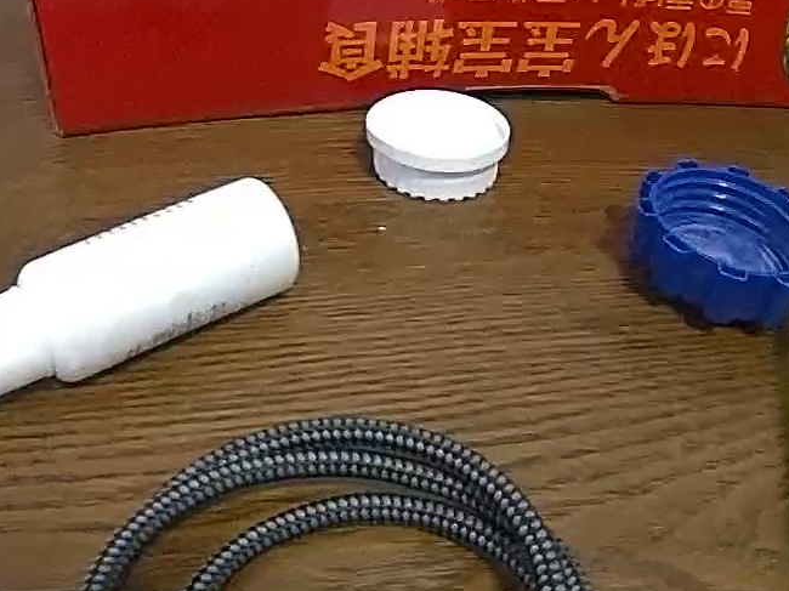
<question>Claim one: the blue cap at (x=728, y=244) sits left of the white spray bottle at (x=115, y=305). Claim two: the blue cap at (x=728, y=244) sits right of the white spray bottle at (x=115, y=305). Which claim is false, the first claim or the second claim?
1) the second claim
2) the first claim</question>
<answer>2</answer>
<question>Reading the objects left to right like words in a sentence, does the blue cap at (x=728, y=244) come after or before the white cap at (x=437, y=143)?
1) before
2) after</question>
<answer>2</answer>
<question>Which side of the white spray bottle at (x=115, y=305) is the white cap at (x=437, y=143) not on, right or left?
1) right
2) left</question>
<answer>2</answer>
